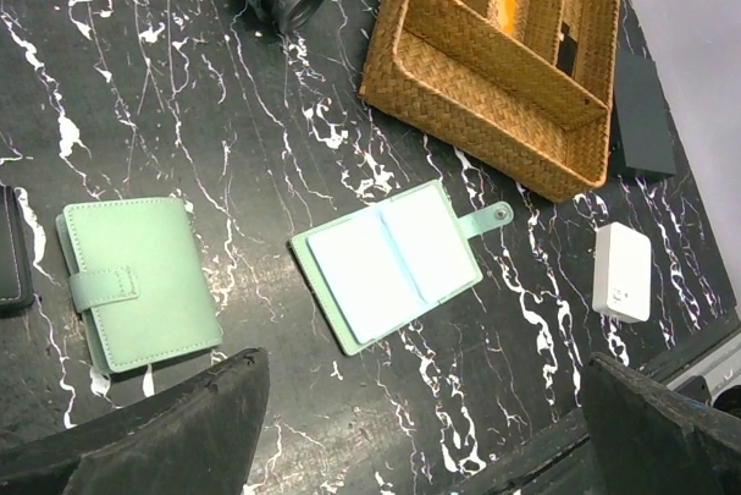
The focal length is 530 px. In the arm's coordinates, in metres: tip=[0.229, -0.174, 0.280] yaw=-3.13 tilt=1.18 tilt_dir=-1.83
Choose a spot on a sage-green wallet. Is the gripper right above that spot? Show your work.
Sage-green wallet: at (144, 304)
Spot straight below the gripper: (222, 393)
Error right in the picture ≈ -0.057 m
Error up in the picture ≈ 0.052 m
Picture right, in the arm's axes = (cos(yaw), sin(yaw)) = (cos(-3.13), sin(-3.13)) = (-1.000, -0.012)
Picture up, in the arm's axes = (-sin(yaw), cos(yaw)) = (0.012, -1.000)
Move = error right × picture right + error up × picture up = -0.057 × (-1.000, -0.012) + 0.052 × (0.012, -1.000) = (0.058, -0.051) m
Goal = tip + move = (0.229, -0.174) + (0.058, -0.051) = (0.287, -0.225) m
Distance to move = √(0.058² + (-0.051)²) = 0.077 m
Lined up (within 0.02 m)? 0.077 ≥ 0.02, so no
